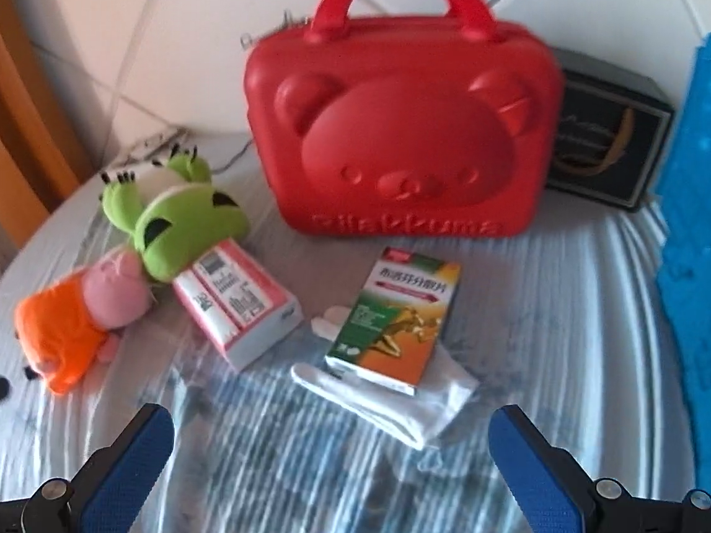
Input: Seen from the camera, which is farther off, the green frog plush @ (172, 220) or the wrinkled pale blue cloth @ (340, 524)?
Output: green frog plush
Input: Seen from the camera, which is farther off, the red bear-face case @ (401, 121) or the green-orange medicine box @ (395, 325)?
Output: green-orange medicine box
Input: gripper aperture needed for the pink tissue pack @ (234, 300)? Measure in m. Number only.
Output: 0.079
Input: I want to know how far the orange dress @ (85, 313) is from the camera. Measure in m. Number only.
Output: 0.336
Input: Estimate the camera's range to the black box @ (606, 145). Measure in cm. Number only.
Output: 34.1
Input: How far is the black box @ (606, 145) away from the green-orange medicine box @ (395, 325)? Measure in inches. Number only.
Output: 13.3
